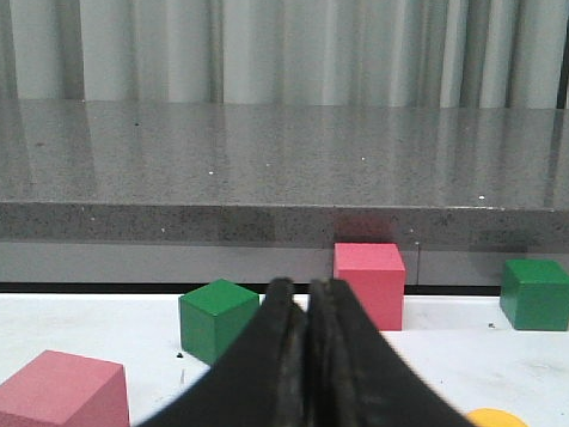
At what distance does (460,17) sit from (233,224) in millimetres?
755

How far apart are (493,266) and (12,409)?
1.426 ft

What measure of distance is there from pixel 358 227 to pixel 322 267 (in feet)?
0.18

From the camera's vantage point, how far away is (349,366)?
0.09 metres

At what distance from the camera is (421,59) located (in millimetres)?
1147

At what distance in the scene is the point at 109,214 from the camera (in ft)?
1.90

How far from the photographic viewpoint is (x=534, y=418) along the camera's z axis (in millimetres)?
416

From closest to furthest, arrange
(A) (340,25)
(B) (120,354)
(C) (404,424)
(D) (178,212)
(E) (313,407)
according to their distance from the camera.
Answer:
(C) (404,424) → (E) (313,407) → (B) (120,354) → (D) (178,212) → (A) (340,25)

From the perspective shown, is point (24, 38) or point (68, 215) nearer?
point (68, 215)

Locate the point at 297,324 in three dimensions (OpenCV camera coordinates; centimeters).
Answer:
(0.2, 2.0, 10.6)

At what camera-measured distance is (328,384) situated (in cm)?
9.1

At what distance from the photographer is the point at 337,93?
1.16 meters

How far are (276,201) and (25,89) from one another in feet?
2.67

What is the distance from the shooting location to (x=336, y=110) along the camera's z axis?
1.10m

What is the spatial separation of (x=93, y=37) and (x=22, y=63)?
0.487 ft

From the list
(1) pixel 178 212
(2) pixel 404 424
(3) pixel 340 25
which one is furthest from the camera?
(3) pixel 340 25

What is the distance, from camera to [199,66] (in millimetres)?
1180

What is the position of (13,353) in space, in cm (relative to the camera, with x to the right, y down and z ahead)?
(-22.0, 11.4, 50.1)

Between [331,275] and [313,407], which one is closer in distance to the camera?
[313,407]

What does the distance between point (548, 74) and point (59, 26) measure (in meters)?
0.96

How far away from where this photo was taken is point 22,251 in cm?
59.9

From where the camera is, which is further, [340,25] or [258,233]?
[340,25]

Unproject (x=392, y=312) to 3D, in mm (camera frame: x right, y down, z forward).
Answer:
(96, 88, 522)
